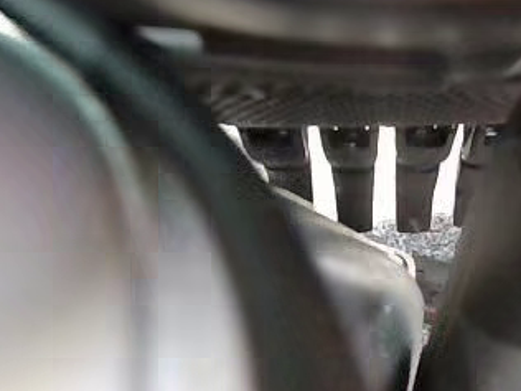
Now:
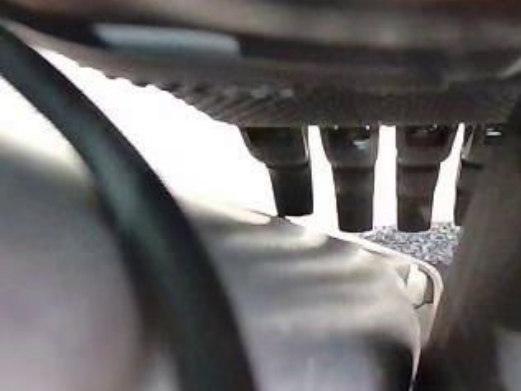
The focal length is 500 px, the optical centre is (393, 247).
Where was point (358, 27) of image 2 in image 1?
on the gripper
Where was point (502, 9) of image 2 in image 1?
on the gripper
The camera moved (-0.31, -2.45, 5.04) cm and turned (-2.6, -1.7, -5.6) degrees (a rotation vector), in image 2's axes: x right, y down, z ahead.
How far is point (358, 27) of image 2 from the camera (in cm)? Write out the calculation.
Same point in image 1: it moves with the camera, so can't triangulate
Depth by eye ~ 5.7 cm
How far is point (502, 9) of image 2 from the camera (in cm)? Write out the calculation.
Same point in image 1: it moves with the camera, so can't triangulate
Depth by eye ~ 5.4 cm
